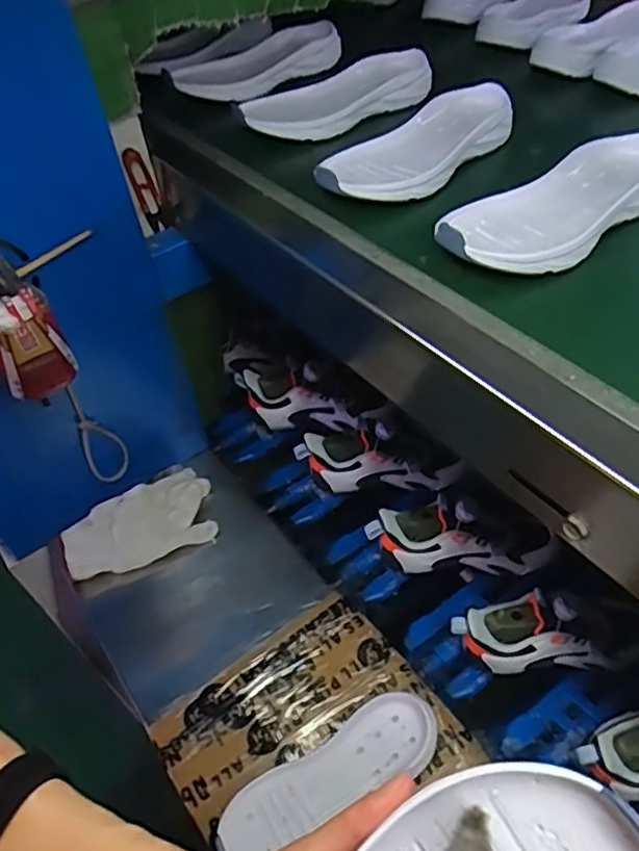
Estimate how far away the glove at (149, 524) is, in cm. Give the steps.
Edge pixels: (63, 547), (211, 491)
True span ≈ 19.0 cm
Span in pixels = √((211 - 63)² + (547 - 491)²) = 158 px
Focal length ≈ 640 px
Distance from the camera = focal length · true span / span in pixels = 640 · 19.0 / 158 = 77.0 cm
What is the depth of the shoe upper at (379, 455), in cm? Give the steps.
Edge pixels: (309, 466), (463, 463)
True span ≈ 19.6 cm
Span in pixels = √((463 - 309)² + (466 - 463)²) = 154 px
Distance from the camera = focal length · true span / span in pixels = 640 · 19.6 / 154 = 81.5 cm
